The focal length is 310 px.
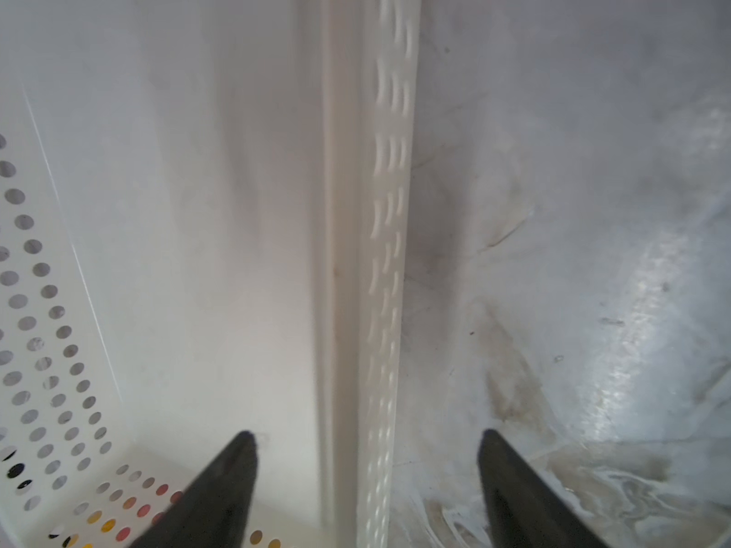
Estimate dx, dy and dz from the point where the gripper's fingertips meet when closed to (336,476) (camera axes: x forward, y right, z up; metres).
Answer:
(0.105, -0.020, -0.072)

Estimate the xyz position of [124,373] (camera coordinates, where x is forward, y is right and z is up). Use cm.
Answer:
(25.4, -19.7, -7.6)

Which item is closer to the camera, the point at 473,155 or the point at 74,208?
the point at 473,155

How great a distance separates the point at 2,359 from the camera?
7.53 inches

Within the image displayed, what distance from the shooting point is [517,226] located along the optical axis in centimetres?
11.9

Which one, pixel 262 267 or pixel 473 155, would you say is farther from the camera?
pixel 262 267

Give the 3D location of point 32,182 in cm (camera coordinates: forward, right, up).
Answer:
(19.1, -20.6, 5.3)

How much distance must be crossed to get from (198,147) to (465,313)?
0.153 m

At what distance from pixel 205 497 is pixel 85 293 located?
0.232 metres

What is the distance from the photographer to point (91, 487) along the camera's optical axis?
0.239m

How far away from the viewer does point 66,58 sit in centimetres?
17.3

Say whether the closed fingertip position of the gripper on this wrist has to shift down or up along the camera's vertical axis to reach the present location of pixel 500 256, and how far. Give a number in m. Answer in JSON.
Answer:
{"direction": "up", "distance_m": 0.057}

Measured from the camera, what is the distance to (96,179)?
19.3 centimetres

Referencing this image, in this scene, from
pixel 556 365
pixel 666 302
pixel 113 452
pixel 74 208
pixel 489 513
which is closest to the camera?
pixel 489 513

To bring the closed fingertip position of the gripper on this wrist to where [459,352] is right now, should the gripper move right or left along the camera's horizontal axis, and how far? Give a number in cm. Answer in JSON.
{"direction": "right", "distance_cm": 4.3}

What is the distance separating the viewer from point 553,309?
124mm

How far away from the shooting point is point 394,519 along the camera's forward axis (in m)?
0.196

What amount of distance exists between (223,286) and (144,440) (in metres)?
0.192

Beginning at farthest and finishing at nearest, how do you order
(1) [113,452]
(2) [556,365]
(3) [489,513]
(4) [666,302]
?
(1) [113,452] → (2) [556,365] → (4) [666,302] → (3) [489,513]

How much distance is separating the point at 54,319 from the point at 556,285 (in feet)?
0.992

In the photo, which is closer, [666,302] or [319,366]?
[666,302]

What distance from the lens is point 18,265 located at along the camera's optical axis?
7.55 inches

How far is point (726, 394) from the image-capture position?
112mm

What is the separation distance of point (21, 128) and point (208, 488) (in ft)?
0.784

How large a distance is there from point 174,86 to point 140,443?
274 millimetres

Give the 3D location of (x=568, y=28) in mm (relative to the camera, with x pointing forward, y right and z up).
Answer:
(96, 65, 73)

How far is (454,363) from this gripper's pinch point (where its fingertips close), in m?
0.066
